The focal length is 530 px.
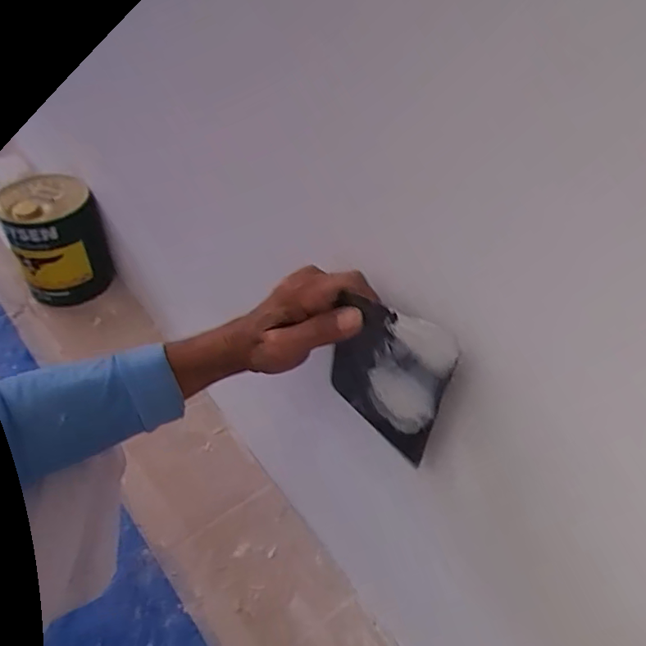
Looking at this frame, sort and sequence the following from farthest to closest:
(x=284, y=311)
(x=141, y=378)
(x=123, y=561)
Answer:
1. (x=123, y=561)
2. (x=141, y=378)
3. (x=284, y=311)

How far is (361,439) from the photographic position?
838 mm

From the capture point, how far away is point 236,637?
2.280ft

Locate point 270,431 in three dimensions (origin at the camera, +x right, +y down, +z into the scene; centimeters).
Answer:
(-9.1, 18.7, 89.8)

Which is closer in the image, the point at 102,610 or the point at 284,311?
the point at 284,311

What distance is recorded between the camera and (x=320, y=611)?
73.0 cm

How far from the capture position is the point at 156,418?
455 millimetres

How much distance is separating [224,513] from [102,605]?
0.662ft

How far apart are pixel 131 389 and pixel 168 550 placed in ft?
1.47

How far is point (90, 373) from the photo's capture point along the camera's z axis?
1.373ft

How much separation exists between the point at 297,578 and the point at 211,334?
488 millimetres

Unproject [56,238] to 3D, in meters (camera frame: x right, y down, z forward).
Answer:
(-0.499, -0.159, 0.983)

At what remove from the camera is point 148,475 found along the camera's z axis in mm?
858

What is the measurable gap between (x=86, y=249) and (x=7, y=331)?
0.776 ft

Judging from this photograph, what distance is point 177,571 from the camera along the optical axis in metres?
0.75

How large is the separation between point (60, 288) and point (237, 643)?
757mm

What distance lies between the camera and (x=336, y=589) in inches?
29.68

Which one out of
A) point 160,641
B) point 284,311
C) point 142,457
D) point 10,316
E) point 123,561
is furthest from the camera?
point 10,316

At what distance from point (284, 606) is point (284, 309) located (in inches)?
20.89

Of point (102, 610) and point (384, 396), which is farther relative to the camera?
point (102, 610)

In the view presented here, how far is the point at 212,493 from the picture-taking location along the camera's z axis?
838 millimetres

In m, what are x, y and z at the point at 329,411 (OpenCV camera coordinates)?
(0.010, 0.147, 0.863)

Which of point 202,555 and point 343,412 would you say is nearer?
point 202,555
